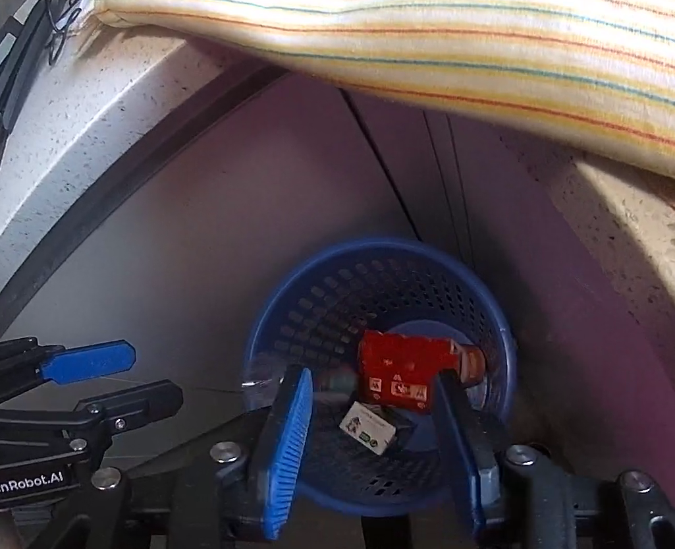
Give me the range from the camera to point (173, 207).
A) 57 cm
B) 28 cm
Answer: B
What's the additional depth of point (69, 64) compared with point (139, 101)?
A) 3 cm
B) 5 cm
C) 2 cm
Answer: B
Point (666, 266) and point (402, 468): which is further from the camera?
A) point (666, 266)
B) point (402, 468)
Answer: B
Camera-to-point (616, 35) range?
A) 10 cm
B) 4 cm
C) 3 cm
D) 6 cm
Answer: D
